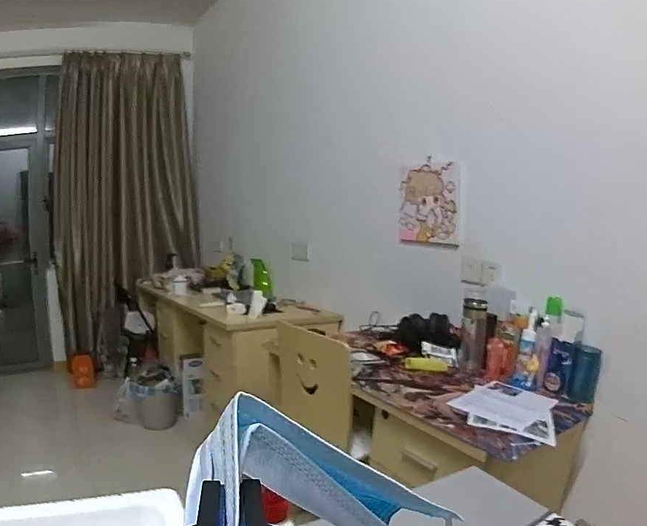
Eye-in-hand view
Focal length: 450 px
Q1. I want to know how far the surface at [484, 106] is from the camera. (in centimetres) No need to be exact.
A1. 143 centimetres.

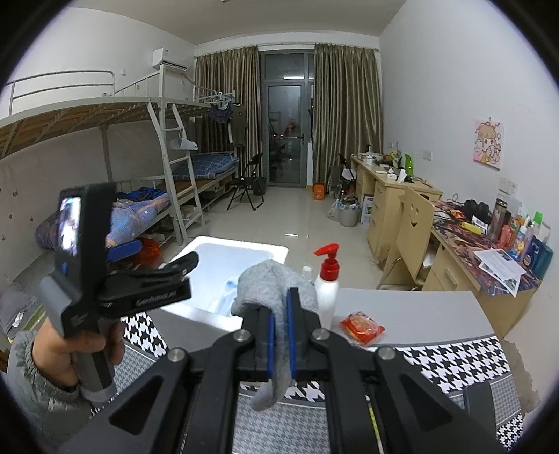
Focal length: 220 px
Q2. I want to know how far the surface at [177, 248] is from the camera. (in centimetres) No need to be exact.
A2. 205 centimetres.

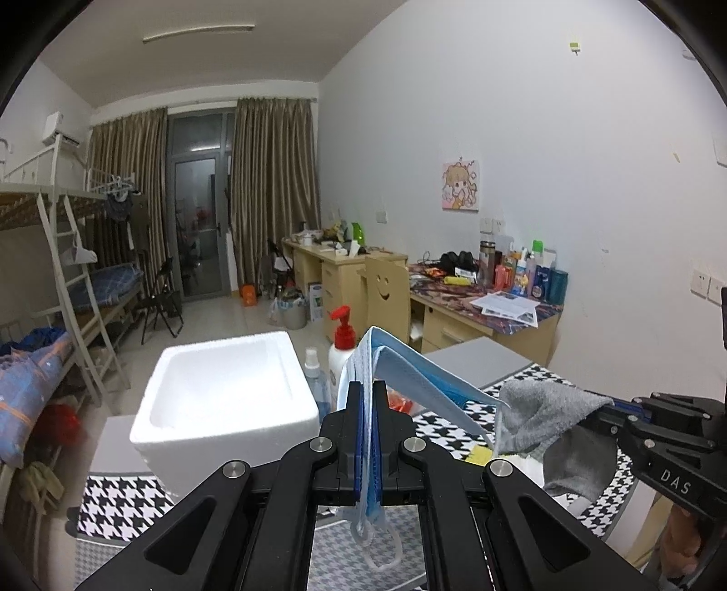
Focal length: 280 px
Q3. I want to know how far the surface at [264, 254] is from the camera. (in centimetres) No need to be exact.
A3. 340 centimetres.

